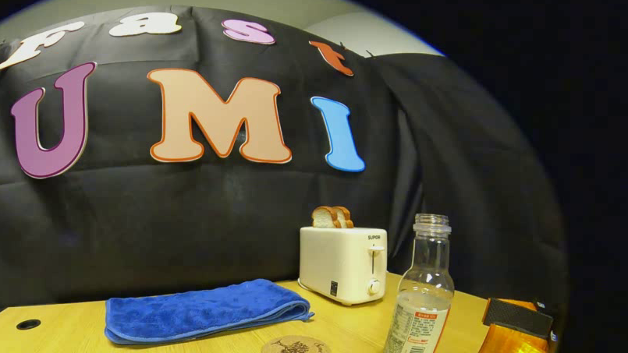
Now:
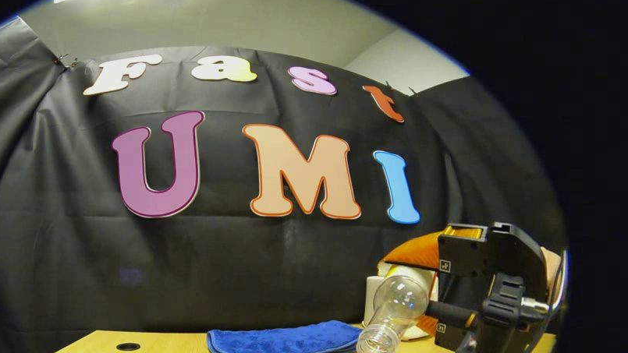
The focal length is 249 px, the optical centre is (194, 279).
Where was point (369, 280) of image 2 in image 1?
[303, 231]
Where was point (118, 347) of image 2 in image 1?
[18, 326]
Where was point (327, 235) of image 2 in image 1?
[250, 181]
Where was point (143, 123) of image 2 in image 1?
[42, 84]
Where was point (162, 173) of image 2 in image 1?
[55, 130]
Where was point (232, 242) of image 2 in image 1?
[133, 196]
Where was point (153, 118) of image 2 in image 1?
[53, 78]
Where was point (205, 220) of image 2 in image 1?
[102, 173]
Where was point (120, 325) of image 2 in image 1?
[31, 299]
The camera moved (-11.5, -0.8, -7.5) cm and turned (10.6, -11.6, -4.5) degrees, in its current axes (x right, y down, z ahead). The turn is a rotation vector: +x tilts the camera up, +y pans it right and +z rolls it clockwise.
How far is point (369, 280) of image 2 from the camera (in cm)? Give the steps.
Match in image 1: (303, 231)
Lens distortion: too large to triangulate
Depth ≈ 60.2 cm
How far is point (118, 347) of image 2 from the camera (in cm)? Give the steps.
Match in image 1: (18, 326)
Lens distortion: too large to triangulate
Depth ≈ 54.6 cm
